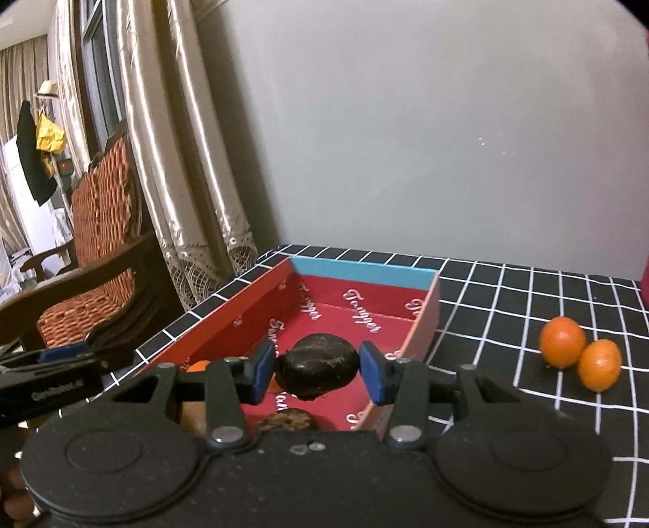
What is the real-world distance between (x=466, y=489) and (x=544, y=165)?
1.280ft

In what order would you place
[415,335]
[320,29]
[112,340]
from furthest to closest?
[112,340], [320,29], [415,335]

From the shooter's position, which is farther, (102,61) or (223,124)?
(102,61)

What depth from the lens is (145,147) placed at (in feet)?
1.630

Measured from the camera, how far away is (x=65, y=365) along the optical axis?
0.390 ft

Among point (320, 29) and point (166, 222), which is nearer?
point (320, 29)

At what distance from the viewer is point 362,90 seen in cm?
37.7

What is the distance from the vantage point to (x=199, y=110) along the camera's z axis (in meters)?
0.474

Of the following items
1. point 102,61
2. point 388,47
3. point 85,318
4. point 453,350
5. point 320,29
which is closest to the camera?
point 453,350

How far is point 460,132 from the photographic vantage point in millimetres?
328

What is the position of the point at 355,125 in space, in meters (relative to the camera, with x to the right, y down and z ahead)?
(0.058, -0.229, 0.415)

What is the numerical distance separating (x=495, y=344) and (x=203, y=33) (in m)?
0.772

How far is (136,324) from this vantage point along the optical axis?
66.3cm

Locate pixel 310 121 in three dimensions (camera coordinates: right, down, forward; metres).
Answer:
(-0.013, -0.259, 0.458)

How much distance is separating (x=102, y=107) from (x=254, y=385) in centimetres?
210.6

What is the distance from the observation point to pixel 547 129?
9.88 inches

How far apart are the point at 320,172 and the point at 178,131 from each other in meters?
0.299

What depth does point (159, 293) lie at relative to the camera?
2.302 feet

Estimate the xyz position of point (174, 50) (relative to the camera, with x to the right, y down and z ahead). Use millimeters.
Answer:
(-283, -444, 418)

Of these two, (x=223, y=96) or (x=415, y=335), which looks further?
(x=223, y=96)

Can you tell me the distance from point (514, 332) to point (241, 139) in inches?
22.70

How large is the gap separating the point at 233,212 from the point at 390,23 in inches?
17.34

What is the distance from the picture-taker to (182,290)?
62.4 cm
